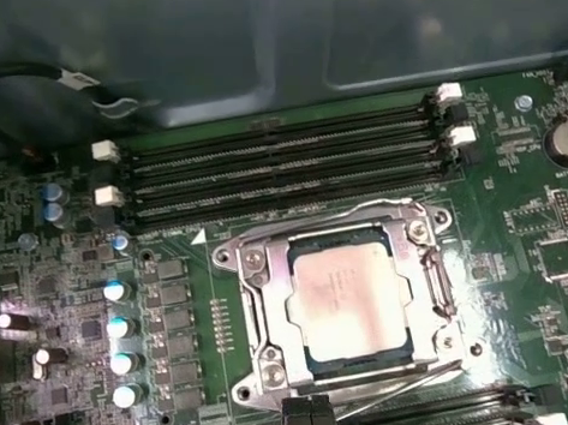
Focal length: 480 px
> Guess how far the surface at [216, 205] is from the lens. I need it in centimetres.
Approximately 20.3 cm.
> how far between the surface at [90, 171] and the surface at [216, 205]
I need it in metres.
Approximately 0.060 m.
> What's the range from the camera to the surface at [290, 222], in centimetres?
Approximately 20.3 cm.
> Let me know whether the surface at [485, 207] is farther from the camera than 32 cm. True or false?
False.
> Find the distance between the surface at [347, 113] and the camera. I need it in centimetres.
Approximately 21.9 cm.
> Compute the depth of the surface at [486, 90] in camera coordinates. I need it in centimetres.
Approximately 22.4 cm.
